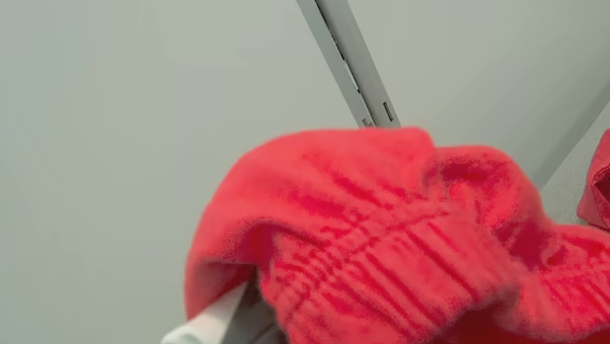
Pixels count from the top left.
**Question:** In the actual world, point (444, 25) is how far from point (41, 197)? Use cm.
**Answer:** ~66.0cm

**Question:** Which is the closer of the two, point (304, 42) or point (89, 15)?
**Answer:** Point (89, 15) is the nearer one.

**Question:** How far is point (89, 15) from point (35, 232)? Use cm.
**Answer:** Around 24.1cm.

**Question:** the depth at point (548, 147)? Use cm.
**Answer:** Roughly 102.2cm.

